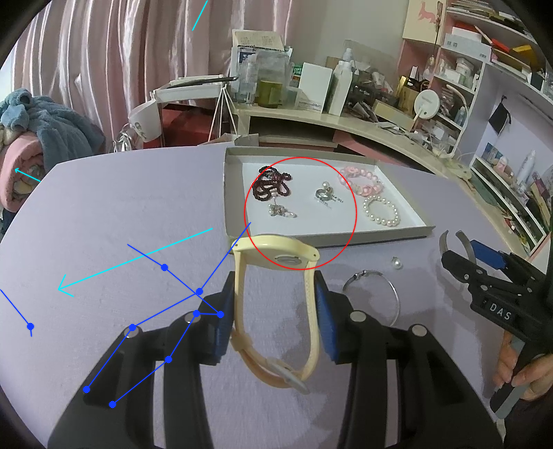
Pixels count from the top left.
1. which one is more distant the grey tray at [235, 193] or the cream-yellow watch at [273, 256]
grey tray
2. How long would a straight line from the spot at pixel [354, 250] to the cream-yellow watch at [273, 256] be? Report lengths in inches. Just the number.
6
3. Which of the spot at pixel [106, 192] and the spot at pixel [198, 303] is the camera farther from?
spot at pixel [106, 192]
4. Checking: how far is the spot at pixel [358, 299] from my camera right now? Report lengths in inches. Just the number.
8
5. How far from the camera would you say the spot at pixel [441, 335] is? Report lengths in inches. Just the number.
6
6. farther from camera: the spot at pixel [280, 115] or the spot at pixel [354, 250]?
spot at pixel [280, 115]
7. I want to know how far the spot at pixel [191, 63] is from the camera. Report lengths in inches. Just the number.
26
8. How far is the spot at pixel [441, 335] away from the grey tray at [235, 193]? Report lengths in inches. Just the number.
12
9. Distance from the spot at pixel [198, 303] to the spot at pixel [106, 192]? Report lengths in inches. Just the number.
9
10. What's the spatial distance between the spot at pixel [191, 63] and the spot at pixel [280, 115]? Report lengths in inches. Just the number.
20
